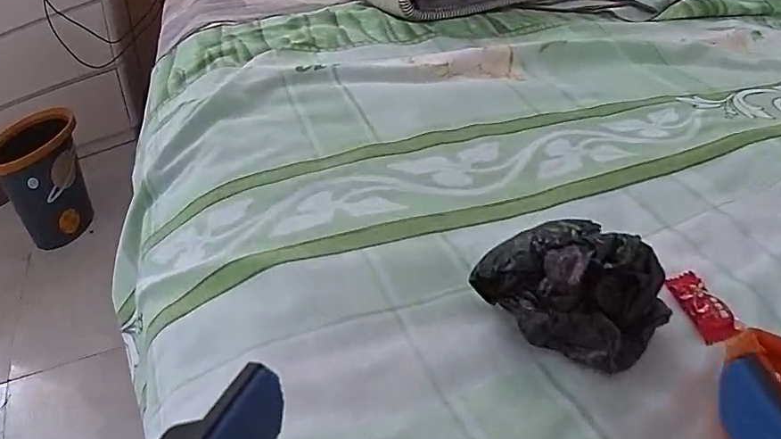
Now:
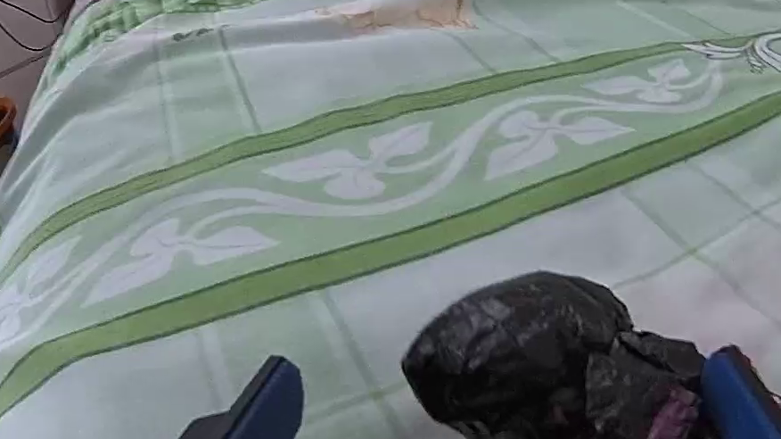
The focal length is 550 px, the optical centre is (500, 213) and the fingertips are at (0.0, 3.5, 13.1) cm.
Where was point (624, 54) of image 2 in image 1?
[631, 104]
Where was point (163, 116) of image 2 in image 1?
[301, 125]
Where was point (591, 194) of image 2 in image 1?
[605, 191]
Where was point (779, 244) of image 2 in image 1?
[728, 226]
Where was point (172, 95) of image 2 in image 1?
[304, 111]
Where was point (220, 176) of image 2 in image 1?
[357, 167]
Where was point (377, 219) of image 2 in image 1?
[470, 197]
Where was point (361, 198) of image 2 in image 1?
[457, 185]
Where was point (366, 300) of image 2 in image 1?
[469, 239]
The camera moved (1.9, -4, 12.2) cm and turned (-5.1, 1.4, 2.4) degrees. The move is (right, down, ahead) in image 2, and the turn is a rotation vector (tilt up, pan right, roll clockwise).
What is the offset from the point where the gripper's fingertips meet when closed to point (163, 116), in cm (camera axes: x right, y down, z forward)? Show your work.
Match in image 1: (301, 125)
Lens distortion: too large to triangulate
Estimated depth ≈ 24.6 cm
Right of the camera ≈ -17.7 cm
Down from the camera ≈ -5.1 cm
Offset = (right, down, depth) - fingertips = (-17.7, -5.1, 24.6) - (0.0, 3.5, 13.1) = (-17.7, -8.6, 11.5) cm
If I closed now, would that point be between the fingertips? no
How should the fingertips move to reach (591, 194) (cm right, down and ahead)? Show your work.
Match in image 1: (605, 191)
Lens distortion: small
Without the rotation = (605, 191) rotated by (5.1, -1.4, -2.4) degrees = (590, 138)
Disparity in y = 138 - 194 = -56 px
Pixels from centre = 138 - 213 = -75 px
Depth = (focal length · move down - pixels from centre · move ahead) / disparity = (550 · (-4) - (-75) · 12.2) / (-56) = (-2200 - (-915)) / (-56) = -1285 / (-56) = 22.9 cm
Right of the camera = (x - centre x) · depth / focal length = (591 - 500) · 22.9 / 550 = 3.8 cm
Down from the camera = (y - centre y) · depth / focal length = (194 - 213) · 22.9 / 550 = -0.8 cm
Offset = (right, down, depth) - fingertips = (3.8, -0.8, 22.9) - (0.0, 3.5, 13.1) = (3.8, -4.3, 9.8) cm
If I closed now, would that point be between the fingertips? no
